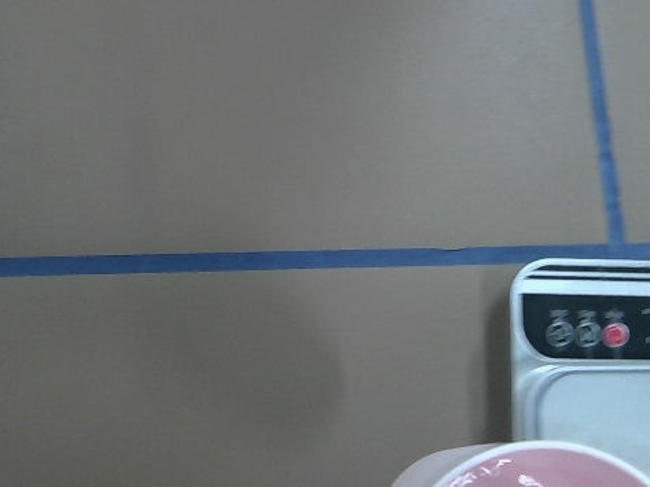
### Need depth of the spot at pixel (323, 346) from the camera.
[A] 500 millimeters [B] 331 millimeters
[B]

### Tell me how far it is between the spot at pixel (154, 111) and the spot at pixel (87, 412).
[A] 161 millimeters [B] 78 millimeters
[A]

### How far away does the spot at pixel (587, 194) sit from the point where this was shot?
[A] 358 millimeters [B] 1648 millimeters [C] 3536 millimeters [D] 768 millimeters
[A]

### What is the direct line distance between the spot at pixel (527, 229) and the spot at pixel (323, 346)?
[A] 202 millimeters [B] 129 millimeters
[B]

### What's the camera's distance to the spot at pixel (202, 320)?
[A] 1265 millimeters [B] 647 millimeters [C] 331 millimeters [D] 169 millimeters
[C]

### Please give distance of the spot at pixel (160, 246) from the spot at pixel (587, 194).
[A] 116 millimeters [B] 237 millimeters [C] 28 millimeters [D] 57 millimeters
[B]

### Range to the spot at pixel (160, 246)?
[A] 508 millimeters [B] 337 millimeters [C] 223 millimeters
[B]

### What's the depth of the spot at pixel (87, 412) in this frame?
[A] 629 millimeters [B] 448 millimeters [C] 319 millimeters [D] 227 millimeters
[C]

